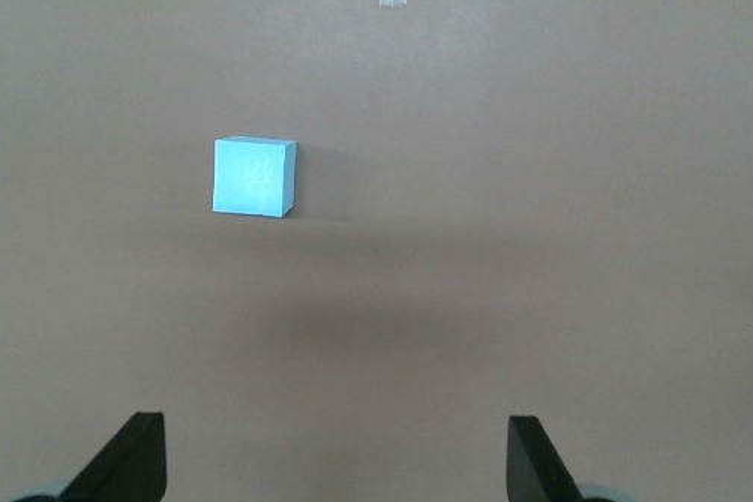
the blue block horizontal side vs hand: left
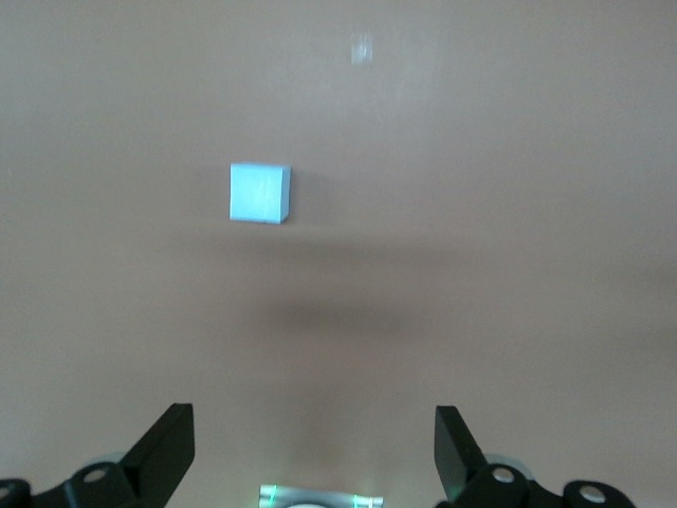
the blue block located at <259, 185> horizontal side vs hand: left
